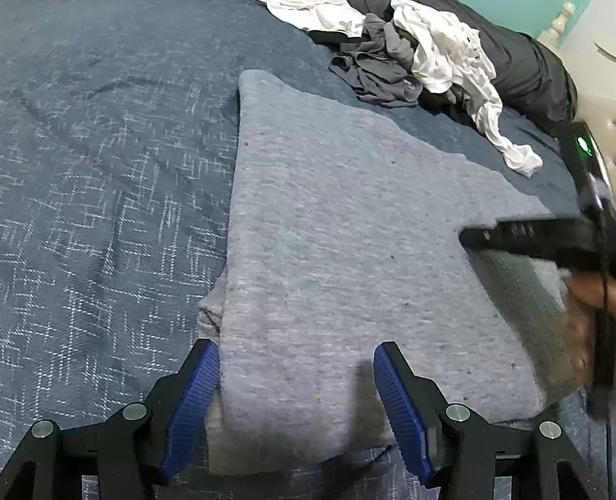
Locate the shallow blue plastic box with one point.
I can't spot any shallow blue plastic box.
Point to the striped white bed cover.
I don't see any striped white bed cover in this image.
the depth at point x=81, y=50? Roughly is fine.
about 242 millimetres
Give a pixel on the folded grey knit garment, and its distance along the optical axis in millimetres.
x=349, y=234, 194 millimetres
